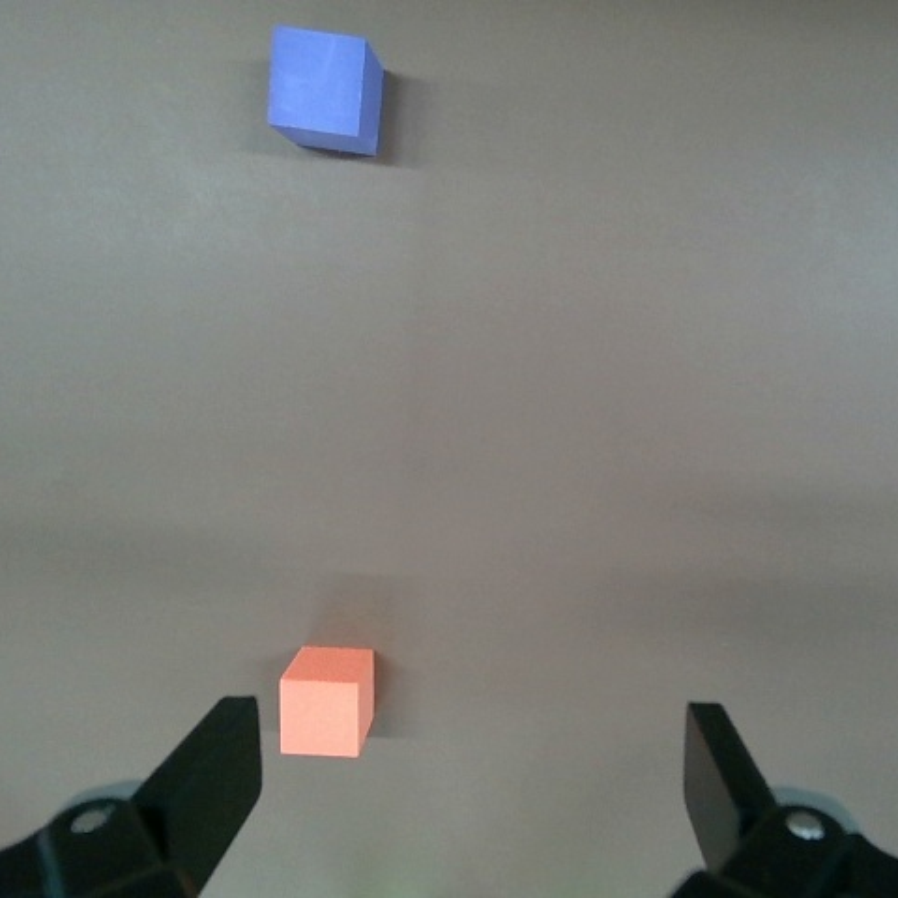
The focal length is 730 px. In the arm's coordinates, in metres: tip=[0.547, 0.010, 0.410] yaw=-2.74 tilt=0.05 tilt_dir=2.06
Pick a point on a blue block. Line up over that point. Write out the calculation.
Blue block: pixel (324, 75)
Spot straight below the gripper: (505, 438)
Error right in the picture ≈ -0.111 m
Error up in the picture ≈ 0.249 m
Picture right, in the arm's axes = (cos(yaw), sin(yaw)) = (cos(-2.74), sin(-2.74)) = (-0.920, -0.391)
Picture up, in the arm's axes = (-sin(yaw), cos(yaw)) = (0.391, -0.920)
Move = error right · picture right + error up · picture up = -0.111 · (-0.920, -0.391) + 0.249 · (0.391, -0.920) = (0.199, -0.186) m
Goal = tip + move = (0.547, 0.010) + (0.199, -0.186) = (0.746, -0.176) m
Distance to move = √(0.199² + (-0.186)²) = 0.272 m
Lined up to begin with (within 0.02 m)? 0.272 ≥ 0.02, so no
